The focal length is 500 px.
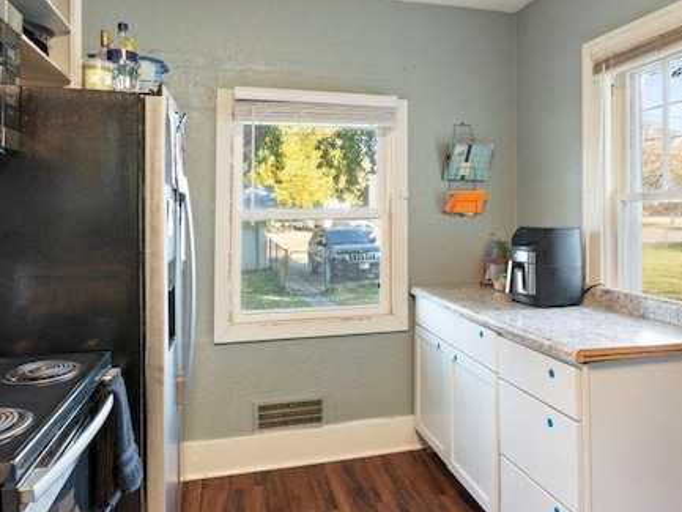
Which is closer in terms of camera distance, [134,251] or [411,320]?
[134,251]

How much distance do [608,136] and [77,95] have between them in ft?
7.06

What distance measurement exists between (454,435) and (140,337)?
1480 mm

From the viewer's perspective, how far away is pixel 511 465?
6.21ft

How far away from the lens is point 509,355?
187 centimetres

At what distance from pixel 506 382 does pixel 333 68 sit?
1803mm

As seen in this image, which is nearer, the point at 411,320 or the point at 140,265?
the point at 140,265

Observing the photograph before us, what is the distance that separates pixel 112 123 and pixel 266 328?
4.58 ft

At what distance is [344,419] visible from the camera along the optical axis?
2790mm

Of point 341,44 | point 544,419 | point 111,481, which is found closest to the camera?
point 111,481

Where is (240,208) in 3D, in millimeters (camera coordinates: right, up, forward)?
(-527, 257, 2631)

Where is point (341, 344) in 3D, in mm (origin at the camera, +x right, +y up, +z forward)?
(6, -474, 2774)

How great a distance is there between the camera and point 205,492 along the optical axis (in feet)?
8.24

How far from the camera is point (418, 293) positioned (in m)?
2.74

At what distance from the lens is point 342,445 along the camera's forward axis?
9.13 feet

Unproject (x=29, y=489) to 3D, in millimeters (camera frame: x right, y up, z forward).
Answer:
(-546, -405, 942)

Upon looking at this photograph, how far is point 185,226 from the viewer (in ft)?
7.54

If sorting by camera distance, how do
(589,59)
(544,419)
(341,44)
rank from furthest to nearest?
(341,44), (589,59), (544,419)

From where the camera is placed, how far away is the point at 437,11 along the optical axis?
2.72m

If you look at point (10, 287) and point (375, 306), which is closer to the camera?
point (10, 287)

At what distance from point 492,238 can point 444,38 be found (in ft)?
3.94

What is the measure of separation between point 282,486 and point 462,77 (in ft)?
7.83

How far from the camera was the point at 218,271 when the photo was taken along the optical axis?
2.59 m
